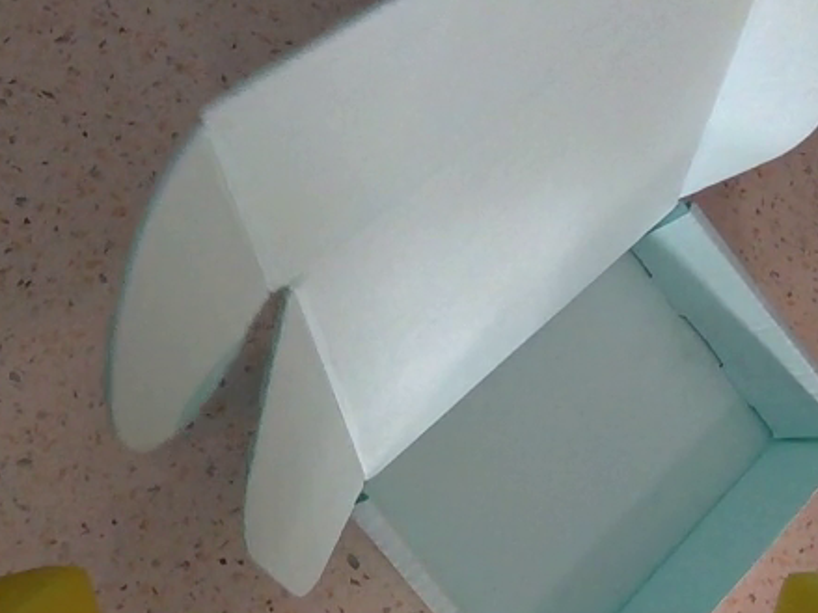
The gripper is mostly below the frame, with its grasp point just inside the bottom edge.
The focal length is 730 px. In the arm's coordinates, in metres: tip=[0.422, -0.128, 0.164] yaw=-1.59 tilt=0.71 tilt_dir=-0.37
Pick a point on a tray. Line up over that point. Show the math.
Tray: at (627, 476)
Going straight down, the gripper lands at: (331, 546)
Error right in the image ≈ 0.119 m
Error up in the image ≈ 0.017 m
Image right, in the arm's axes = (cos(yaw), sin(yaw)) = (cos(-1.59), sin(-1.59)) = (-0.019, -1.000)
Image up, in the arm's axes = (-sin(yaw), cos(yaw)) = (1.000, -0.019)
Move = error right * image right + error up * image up = 0.119 * (-0.019, -1.000) + 0.017 * (1.000, -0.019) = (0.015, -0.119) m
Target = tip + move = (0.422, -0.128) + (0.015, -0.119) = (0.437, -0.247) m
Length of the move = sqrt(0.015^2 + (-0.119)^2) = 0.120 m
Lined up to begin with (within 0.02 m)? 0.120 >= 0.02, so no
